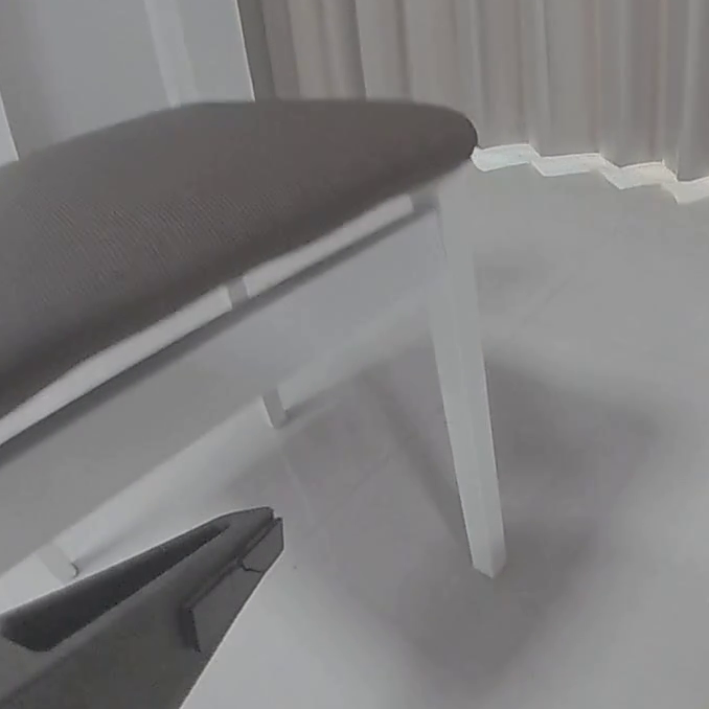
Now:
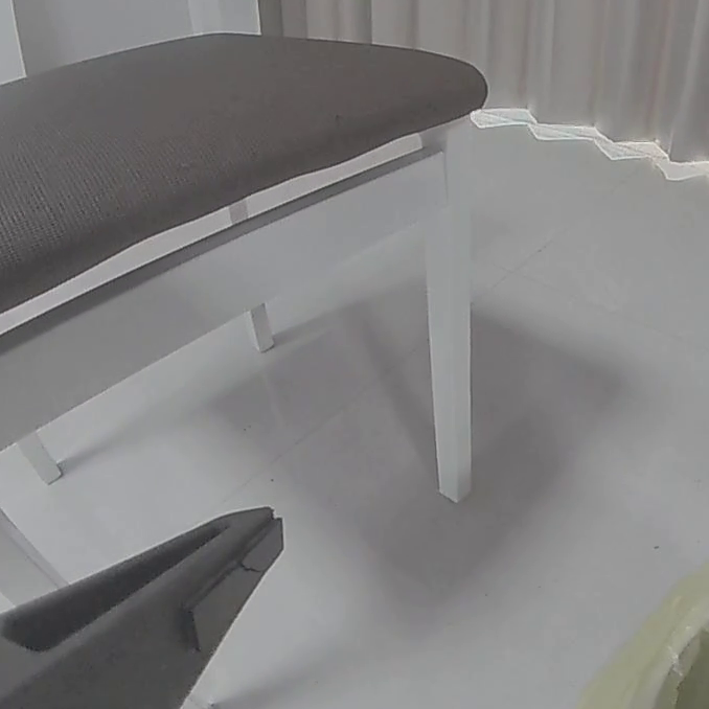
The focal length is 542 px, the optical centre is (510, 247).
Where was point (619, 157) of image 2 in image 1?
[627, 184]
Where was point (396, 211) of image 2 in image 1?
[391, 287]
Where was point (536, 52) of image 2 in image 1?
[532, 86]
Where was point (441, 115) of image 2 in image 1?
[430, 171]
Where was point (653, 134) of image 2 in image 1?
[658, 156]
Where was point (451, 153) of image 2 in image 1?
[444, 210]
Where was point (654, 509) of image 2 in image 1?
[704, 562]
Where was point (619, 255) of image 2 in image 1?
[637, 288]
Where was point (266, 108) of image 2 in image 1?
[226, 190]
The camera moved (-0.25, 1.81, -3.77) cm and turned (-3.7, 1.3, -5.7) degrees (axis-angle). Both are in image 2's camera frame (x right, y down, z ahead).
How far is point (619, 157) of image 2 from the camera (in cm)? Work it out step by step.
In image 1: (627, 184)
Lens distortion: small
Corrected for the turn = (627, 184) rotated by (3.7, -1.3, 5.7) degrees = (623, 160)
Parallax in x = 623 − 619 = 4 px, too small to triangulate
Estimated depth ≈ 145.6 cm
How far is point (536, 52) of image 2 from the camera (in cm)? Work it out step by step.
In image 1: (532, 86)
Lens distortion: small
Corrected for the turn = (532, 86) rotated by (3.7, -1.3, 5.7) degrees = (538, 50)
Parallax in x = 538 − 536 = 2 px, too small to triangulate
Estimated depth ≈ 151.4 cm
